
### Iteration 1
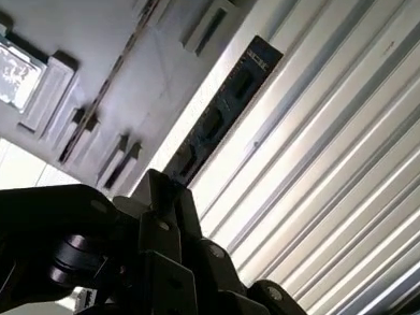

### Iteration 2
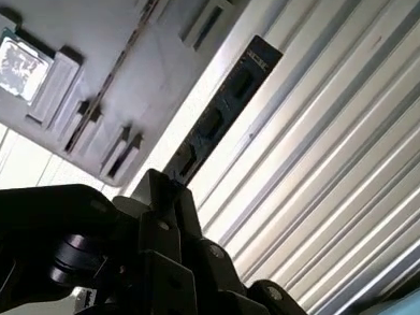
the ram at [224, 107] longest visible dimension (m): 0.054
